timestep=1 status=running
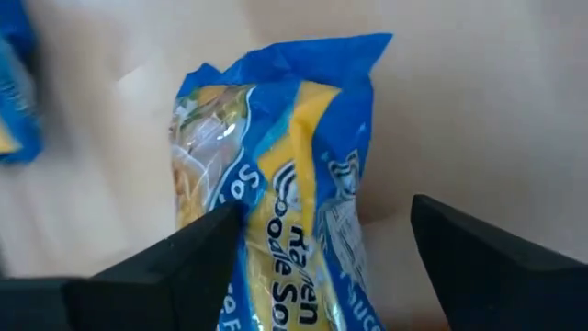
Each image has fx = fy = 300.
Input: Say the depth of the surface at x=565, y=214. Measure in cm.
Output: 9.1
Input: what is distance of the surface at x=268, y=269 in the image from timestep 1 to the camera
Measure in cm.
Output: 9.3
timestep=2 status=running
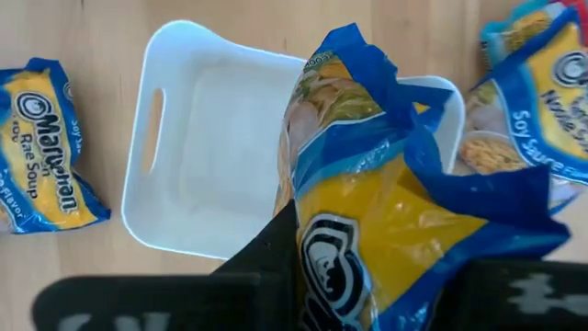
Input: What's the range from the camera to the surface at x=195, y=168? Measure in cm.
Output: 25.7
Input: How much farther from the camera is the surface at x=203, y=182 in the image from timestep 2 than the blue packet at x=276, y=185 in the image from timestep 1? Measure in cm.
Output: 16.9
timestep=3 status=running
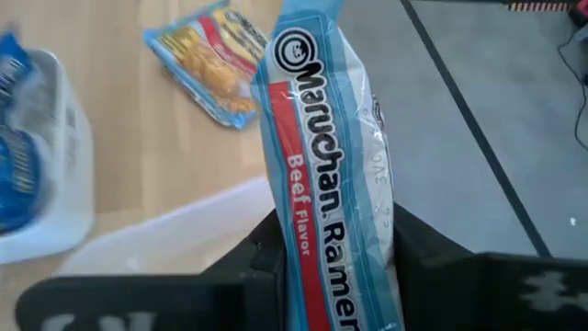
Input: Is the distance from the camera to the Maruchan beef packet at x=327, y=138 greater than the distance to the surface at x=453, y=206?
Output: no
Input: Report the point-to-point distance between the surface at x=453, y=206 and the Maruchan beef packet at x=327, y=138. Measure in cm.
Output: 118.7
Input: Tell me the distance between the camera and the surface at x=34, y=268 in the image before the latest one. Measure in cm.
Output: 25.8
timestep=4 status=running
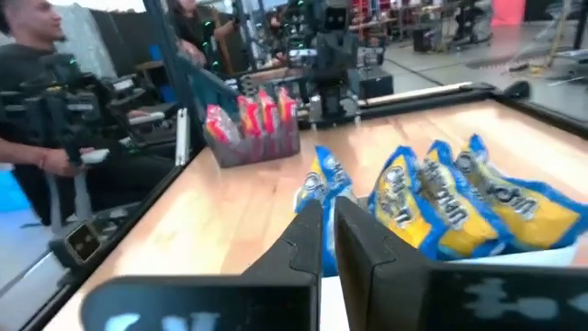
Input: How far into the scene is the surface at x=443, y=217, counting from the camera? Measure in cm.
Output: 21.4
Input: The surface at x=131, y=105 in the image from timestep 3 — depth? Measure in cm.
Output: 30.0
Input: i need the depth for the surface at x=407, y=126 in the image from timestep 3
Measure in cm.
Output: 122.3
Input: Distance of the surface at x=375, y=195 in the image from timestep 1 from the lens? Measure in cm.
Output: 11.5
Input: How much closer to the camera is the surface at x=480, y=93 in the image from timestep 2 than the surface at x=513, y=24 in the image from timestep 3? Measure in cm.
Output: 147.6
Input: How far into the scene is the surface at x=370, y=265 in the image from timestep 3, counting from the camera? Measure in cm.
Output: 6.9
